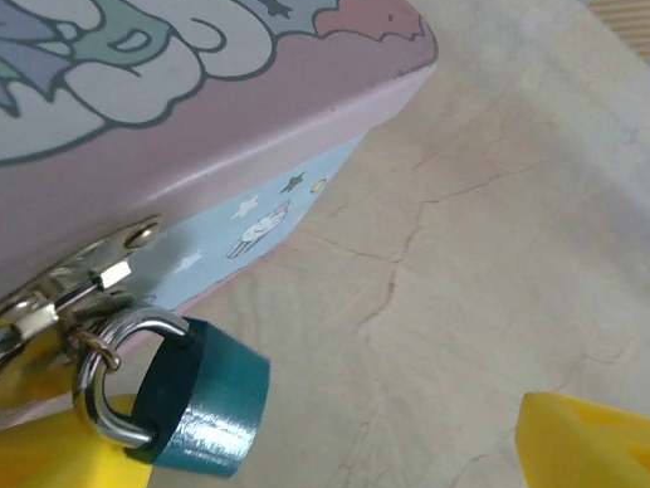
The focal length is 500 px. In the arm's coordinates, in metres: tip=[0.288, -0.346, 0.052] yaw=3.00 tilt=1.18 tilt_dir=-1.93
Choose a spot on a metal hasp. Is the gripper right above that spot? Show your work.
Metal hasp: at (62, 289)
Where the gripper would land: (269, 462)
Error right in the image: about -0.050 m
Error up in the image: about 0.001 m
Image right, in the arm's axes = (cos(yaw), sin(yaw)) = (cos(3.00), sin(3.00)) = (-0.990, 0.141)
Image up, in the arm's axes = (-sin(yaw), cos(yaw)) = (-0.141, -0.990)
Move = error right * image right + error up * image up = -0.050 * (-0.990, 0.141) + 0.001 * (-0.141, -0.990) = (0.049, -0.008) m
Target = tip + move = (0.288, -0.346) + (0.049, -0.008) = (0.337, -0.354) m
Distance to move = sqrt(0.049^2 + (-0.008)^2) = 0.050 m
Lined up (within 0.02 m)? 0.050 >= 0.02, so no
